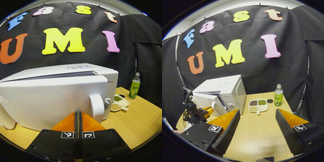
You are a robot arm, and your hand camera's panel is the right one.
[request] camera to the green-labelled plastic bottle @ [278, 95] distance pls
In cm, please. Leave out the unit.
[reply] 44.4
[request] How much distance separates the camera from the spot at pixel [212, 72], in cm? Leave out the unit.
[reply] 84.1
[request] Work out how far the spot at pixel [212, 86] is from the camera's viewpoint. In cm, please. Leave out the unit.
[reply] 54.4
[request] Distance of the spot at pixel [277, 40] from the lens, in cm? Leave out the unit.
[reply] 56.8
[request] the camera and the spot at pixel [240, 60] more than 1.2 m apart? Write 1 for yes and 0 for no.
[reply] 0
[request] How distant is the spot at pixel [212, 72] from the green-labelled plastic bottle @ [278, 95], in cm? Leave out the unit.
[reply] 78.4
